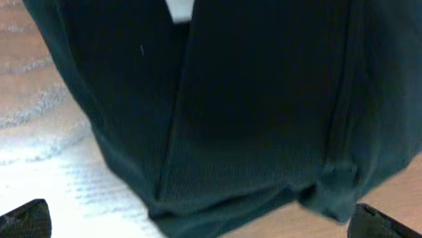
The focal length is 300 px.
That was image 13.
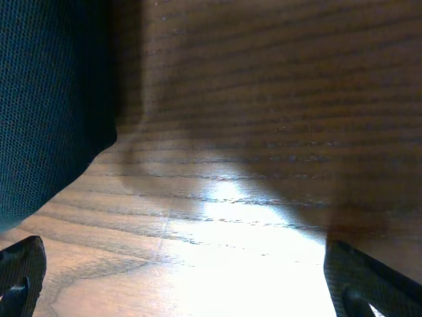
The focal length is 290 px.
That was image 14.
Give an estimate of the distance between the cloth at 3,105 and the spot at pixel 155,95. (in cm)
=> 5
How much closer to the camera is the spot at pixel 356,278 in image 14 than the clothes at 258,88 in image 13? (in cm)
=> 4
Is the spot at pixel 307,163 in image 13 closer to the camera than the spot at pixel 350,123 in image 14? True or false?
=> False.
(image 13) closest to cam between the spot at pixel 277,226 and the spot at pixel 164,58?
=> spot at pixel 164,58
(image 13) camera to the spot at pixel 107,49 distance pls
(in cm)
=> 11
